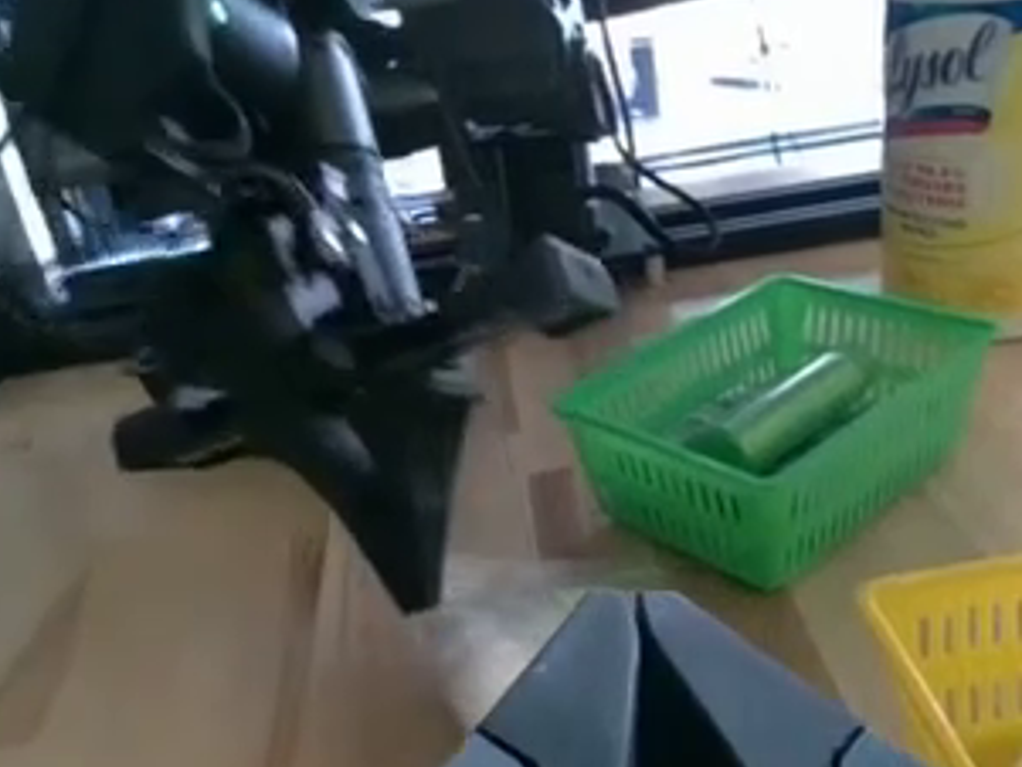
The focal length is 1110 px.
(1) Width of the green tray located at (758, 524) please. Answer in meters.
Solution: The green tray located at (758, 524): about 0.159 m.
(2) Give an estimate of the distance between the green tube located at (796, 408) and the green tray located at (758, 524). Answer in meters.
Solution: Best guess: 0.064 m.
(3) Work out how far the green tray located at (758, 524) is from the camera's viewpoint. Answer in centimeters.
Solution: That's 37.7 cm.
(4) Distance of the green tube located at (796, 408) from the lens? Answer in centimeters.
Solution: Its depth is about 42.1 cm.
